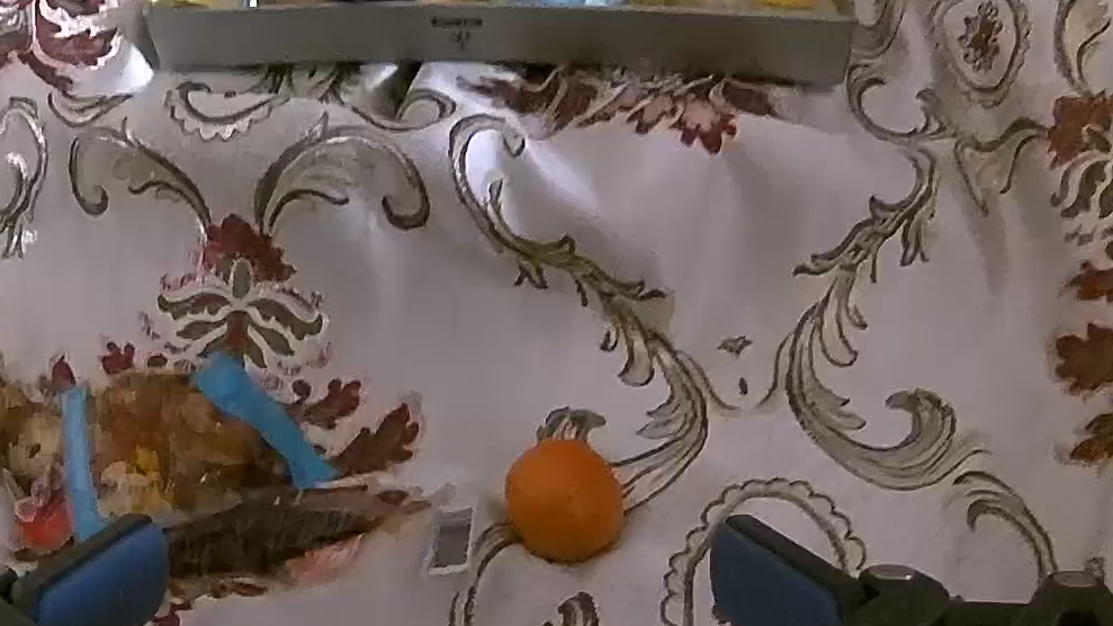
Query: Please report the distance between the lens and the shiny floral cloth at 988,313.
[a] 98.3 centimetres [b] 42.2 centimetres [c] 64.4 centimetres [d] 27.7 centimetres
Result: [d]
Query: Does the small orange at 563,497 measure less than 6.9 centimetres from side to side?
[a] No [b] Yes
Result: [b]
Query: Give me the range from the camera to the small orange at 563,497.
[a] 24.3 centimetres [b] 35.7 centimetres
Result: [a]
